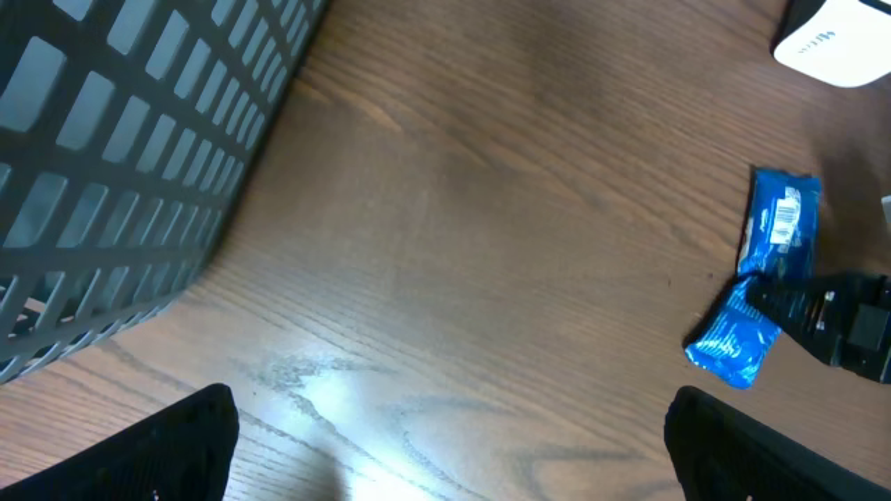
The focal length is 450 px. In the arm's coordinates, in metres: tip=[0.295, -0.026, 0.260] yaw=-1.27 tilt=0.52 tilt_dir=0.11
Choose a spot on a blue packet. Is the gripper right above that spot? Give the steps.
Blue packet: pixel (731, 347)
Where the gripper would land: (410, 309)
Error right in the image: about 0.262 m
Error up in the image: about -0.028 m
Image right, in the arm's axes = (cos(yaw), sin(yaw)) = (cos(-1.27), sin(-1.27)) = (0.296, -0.955)
Image up, in the arm's axes = (-sin(yaw), cos(yaw)) = (0.955, 0.296)
Move = error right * image right + error up * image up = 0.262 * (0.296, -0.955) + (-0.028) * (0.955, 0.296) = (0.051, -0.258) m
Goal = tip + move = (0.295, -0.026) + (0.051, -0.258) = (0.346, -0.284) m
Length of the move = sqrt(0.051^2 + (-0.258)^2) = 0.263 m
Lined up (within 0.02 m)? 0.263 >= 0.02, so no
